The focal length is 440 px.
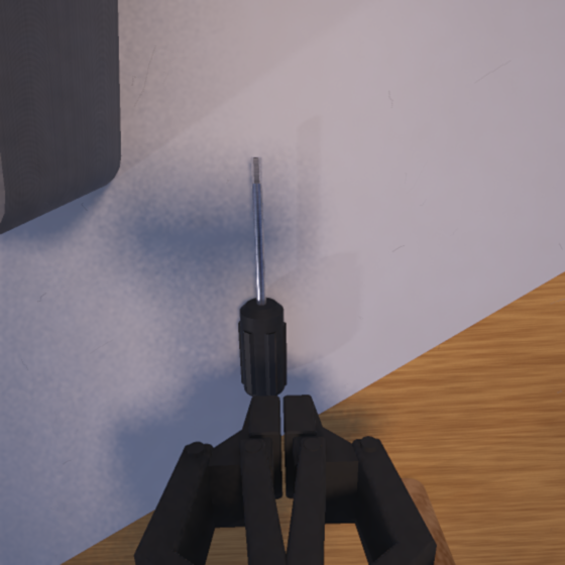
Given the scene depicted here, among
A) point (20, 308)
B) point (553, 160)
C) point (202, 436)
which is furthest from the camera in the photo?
point (202, 436)

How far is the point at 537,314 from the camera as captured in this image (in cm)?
21.1

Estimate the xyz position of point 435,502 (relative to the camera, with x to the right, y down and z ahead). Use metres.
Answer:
(0.090, 0.130, 0.256)

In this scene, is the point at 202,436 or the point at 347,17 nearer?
the point at 347,17

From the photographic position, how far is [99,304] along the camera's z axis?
0.204 m

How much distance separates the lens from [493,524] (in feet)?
0.866

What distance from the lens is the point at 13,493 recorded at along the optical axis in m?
0.246

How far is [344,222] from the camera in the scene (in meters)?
0.192

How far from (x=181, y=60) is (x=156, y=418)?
17.0cm

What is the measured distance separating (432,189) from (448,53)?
2.03 inches

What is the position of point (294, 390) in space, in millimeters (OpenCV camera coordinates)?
(6, 56, 224)

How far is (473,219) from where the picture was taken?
19.2cm

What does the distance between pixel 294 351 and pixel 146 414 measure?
0.085 meters

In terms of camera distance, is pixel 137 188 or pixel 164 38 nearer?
pixel 164 38

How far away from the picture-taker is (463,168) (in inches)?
7.24

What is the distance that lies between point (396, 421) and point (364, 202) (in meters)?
0.121

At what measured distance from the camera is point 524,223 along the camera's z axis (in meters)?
0.193

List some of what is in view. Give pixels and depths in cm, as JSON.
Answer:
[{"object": "screwdriver", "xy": [261, 317], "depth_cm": 18.6}]
